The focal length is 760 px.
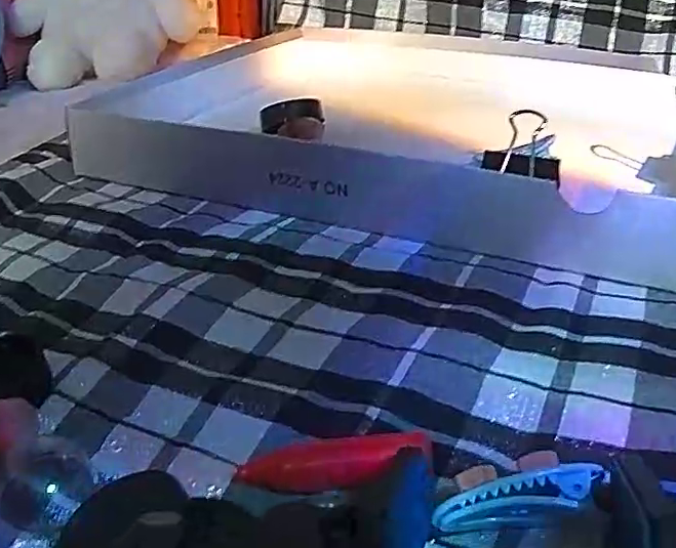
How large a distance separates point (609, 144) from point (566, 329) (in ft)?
0.590

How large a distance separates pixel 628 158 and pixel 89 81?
440 mm

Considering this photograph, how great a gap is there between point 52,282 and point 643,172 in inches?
10.41

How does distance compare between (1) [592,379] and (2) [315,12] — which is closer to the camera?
(1) [592,379]

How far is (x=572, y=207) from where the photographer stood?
0.823 ft

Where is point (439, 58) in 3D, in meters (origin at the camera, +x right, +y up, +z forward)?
(0.063, 0.142, 0.487)

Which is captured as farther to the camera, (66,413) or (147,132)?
(147,132)

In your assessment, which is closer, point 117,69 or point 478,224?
point 478,224

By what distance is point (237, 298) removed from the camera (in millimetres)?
256

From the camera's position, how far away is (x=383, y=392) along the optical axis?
0.206 m

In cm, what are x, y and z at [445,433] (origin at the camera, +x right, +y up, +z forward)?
(2.7, -4.1, 19.3)

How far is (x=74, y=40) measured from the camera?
59.8 centimetres

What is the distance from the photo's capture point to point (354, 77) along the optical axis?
49.6 cm

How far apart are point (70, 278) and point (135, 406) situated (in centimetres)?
9.4

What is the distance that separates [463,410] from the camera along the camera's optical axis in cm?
19.9

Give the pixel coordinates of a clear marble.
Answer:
(42, 468)

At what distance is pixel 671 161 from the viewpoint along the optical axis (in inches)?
13.80

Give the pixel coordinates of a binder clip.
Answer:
(524,156)

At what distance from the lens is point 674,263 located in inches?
9.46

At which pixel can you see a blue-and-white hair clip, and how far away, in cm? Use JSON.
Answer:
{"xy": [519, 499], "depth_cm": 13.4}
